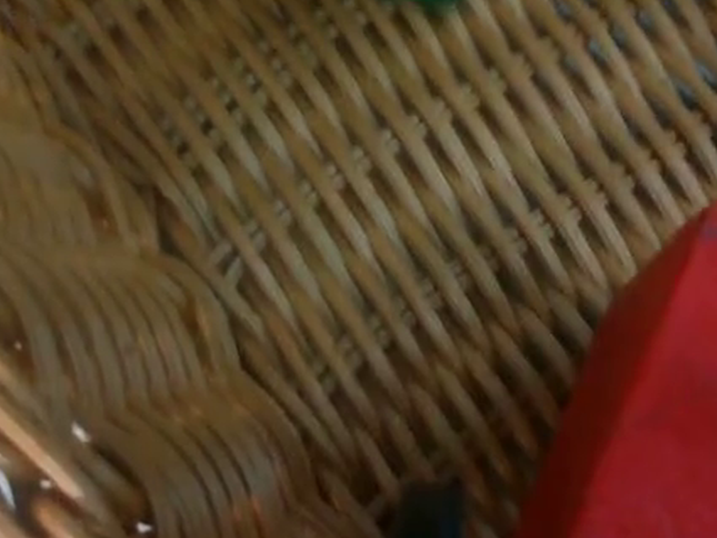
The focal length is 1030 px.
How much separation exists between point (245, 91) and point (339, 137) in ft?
0.059

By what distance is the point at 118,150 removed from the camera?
0.175 metres

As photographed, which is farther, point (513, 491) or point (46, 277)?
point (513, 491)

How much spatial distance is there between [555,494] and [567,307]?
0.146 feet

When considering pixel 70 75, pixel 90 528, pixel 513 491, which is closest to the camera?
pixel 90 528

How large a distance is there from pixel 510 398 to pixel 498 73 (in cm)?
5.7

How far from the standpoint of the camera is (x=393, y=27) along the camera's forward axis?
18.0 cm

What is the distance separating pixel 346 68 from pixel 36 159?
55mm

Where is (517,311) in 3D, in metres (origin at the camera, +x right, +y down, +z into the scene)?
(0.026, 0.007, 0.167)

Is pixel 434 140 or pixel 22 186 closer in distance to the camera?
pixel 22 186

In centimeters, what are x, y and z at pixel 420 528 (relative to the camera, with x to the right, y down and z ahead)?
(0.6, 2.5, 10.1)

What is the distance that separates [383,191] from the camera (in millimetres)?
173

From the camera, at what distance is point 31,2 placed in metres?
0.182

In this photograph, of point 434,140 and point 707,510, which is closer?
point 707,510

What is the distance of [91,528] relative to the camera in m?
0.107

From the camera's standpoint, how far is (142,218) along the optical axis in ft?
0.556

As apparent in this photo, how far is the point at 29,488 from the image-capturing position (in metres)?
0.108

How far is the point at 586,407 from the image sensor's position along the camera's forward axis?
0.136 metres

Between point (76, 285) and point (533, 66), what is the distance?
0.285 feet

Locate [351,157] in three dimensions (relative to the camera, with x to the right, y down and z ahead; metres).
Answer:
(-0.001, -0.019, 0.174)

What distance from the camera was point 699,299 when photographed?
11.4cm

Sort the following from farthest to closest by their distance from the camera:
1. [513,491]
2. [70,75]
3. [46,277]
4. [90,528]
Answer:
[70,75] → [513,491] → [46,277] → [90,528]

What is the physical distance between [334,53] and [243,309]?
48 millimetres
